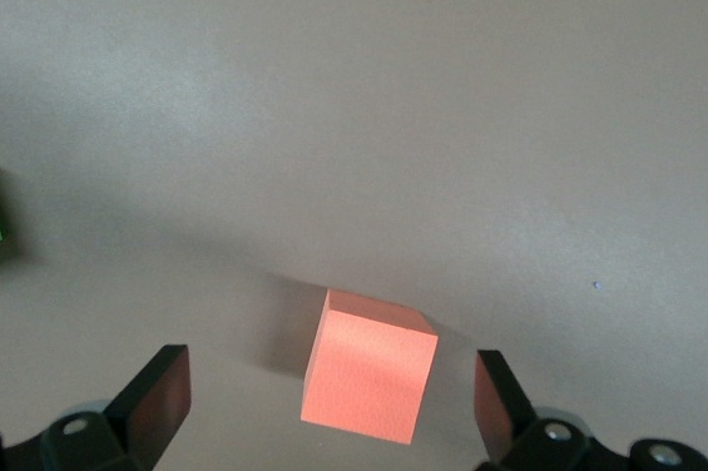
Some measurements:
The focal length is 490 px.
grip width for the orange block (m) ... 0.063
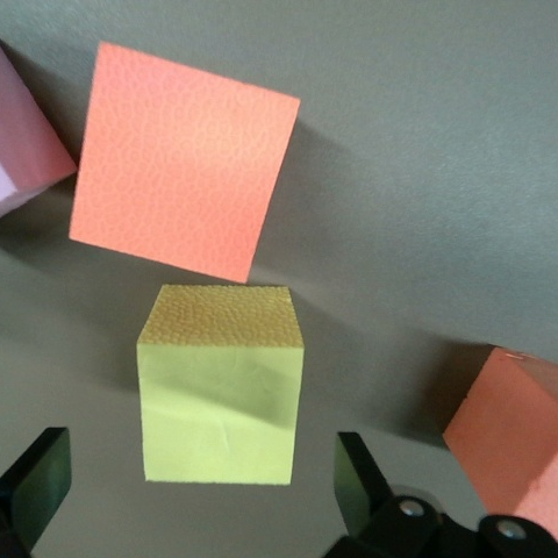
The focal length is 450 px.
grip width for the yellow block (m) ... 0.059
